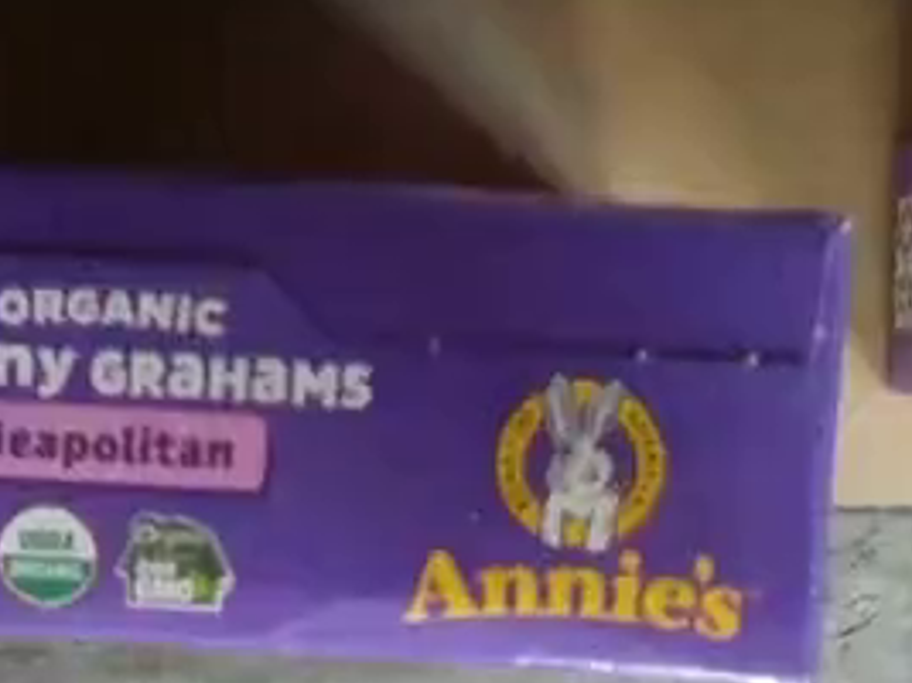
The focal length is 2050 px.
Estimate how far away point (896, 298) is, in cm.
38.2
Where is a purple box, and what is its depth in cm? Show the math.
Position in the image: (367, 425)
Edge pixels: (107, 637), (135, 183)
Apparent span = √((135 - 107)² + (637 - 183)²) = 455 px
True span ≈ 4.3 cm
Distance from the camera = focal length · true span / apparent span = 2050 · 4.3 / 455 = 19.4 cm
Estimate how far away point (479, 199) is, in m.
0.19
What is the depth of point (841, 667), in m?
0.46
